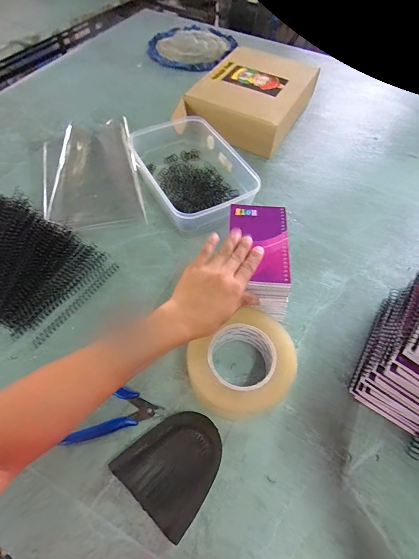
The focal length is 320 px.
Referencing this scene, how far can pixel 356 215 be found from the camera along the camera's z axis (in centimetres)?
60.3

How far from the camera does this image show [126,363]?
0.999ft

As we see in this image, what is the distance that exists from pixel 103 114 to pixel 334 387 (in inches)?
29.15

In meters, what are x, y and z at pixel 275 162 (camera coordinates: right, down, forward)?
(0.139, -0.245, 0.668)

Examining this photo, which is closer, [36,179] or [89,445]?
[89,445]

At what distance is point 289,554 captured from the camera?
1.063ft

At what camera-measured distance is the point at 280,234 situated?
431 millimetres

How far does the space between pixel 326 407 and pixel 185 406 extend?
17.5 cm

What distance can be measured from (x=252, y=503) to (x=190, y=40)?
114.4 cm

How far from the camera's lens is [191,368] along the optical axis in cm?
36.9

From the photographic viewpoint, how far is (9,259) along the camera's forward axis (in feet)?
1.436

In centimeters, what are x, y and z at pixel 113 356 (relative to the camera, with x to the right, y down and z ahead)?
(-9.0, 7.2, 30.0)

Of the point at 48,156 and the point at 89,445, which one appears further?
the point at 48,156

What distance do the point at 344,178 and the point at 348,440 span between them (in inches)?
20.02

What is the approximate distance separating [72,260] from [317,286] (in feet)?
1.255

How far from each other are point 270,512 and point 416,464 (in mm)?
178

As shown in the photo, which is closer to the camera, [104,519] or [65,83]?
[104,519]

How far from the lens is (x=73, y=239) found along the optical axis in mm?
509

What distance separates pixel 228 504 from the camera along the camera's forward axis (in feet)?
1.129

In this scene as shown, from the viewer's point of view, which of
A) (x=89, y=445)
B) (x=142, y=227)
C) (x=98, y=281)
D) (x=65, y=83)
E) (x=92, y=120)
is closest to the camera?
(x=89, y=445)

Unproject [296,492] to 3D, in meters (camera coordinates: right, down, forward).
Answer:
(0.096, 0.235, 0.351)

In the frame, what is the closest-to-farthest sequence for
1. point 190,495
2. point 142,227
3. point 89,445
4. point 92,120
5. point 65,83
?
point 190,495 → point 89,445 → point 142,227 → point 92,120 → point 65,83

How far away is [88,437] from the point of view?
369 millimetres
